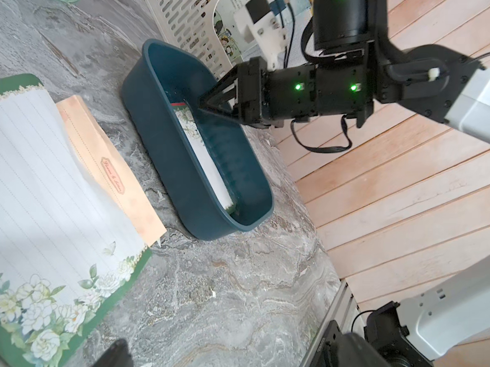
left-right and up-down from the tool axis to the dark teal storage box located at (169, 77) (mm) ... 95 to the left; 37 up
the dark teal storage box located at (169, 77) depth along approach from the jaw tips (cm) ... 35.9
